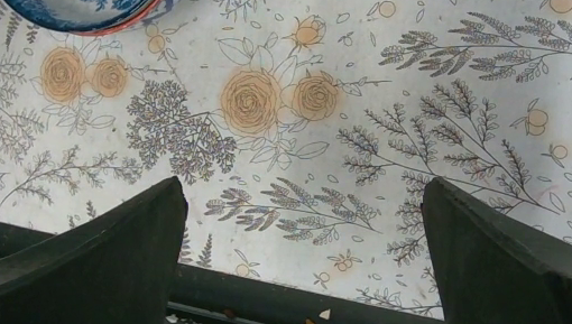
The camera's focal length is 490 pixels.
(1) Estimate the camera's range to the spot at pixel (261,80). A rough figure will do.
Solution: 29 cm
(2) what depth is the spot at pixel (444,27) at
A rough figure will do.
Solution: 26 cm
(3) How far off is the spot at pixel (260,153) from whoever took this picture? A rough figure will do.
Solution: 30 cm
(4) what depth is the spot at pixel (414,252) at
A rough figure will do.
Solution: 27 cm
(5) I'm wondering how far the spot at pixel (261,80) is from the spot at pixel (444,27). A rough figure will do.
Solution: 11 cm
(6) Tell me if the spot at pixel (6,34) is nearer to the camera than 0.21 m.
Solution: no
